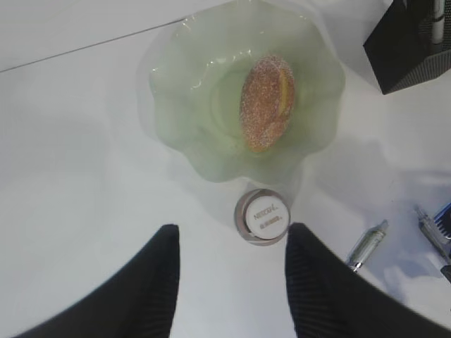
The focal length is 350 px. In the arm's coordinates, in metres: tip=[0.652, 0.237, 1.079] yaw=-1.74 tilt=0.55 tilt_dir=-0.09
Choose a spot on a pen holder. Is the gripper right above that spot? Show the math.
Pen holder: pixel (413, 46)
Spot straight below the gripper: (238, 230)
Offset right in the image: about 0.171 m
Offset up in the image: about 0.179 m
Image right, in the arm's axes = (cos(yaw), sin(yaw)) = (cos(-1.74), sin(-1.74)) = (-0.168, -0.986)
Image up, in the arm's axes = (-sin(yaw), cos(yaw)) = (0.986, -0.168)
Move = offset right * image right + offset up * image up = 0.171 * (-0.168, -0.986) + 0.179 * (0.986, -0.168) = (0.148, -0.199) m
Target = tip + move = (0.652, 0.237) + (0.148, -0.199) = (0.800, 0.038) m
Distance to move = sqrt(0.148^2 + (-0.199)^2) = 0.248 m
Lined up (within 0.02 m)? 0.248 >= 0.02, so no
